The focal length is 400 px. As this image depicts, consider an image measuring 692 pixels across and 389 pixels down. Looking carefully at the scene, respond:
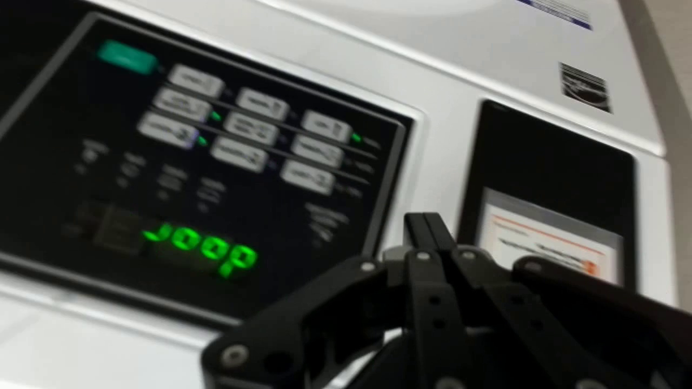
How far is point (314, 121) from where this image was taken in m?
0.204

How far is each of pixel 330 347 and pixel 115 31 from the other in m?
0.190

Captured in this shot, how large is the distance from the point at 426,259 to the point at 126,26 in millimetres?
190

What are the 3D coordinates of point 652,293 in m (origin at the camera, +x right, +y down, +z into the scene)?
(0.163, 0.053, 0.214)

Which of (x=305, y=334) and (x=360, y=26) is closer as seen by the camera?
(x=305, y=334)

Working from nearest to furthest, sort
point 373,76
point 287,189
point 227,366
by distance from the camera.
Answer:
point 227,366, point 287,189, point 373,76

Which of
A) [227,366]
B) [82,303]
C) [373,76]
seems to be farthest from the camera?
[373,76]

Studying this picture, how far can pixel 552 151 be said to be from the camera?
9.42 inches

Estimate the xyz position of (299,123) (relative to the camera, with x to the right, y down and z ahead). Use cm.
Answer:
(-2.5, -3.7, 20.1)

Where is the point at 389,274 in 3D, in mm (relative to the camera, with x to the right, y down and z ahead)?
(13, 25, 127)

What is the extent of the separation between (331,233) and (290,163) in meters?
0.039

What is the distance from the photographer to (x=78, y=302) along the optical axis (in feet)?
0.487

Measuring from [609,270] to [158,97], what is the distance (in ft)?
0.808

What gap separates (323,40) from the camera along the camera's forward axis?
233mm

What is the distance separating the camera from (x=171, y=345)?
151 mm

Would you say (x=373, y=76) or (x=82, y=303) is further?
(x=373, y=76)

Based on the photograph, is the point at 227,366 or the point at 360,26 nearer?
the point at 227,366

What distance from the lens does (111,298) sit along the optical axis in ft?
0.496

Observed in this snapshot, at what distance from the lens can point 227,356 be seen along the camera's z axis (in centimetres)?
8.5

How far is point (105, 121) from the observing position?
177 mm

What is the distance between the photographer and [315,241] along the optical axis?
0.177 meters

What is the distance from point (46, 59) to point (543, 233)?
258 millimetres

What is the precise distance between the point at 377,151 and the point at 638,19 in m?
0.369
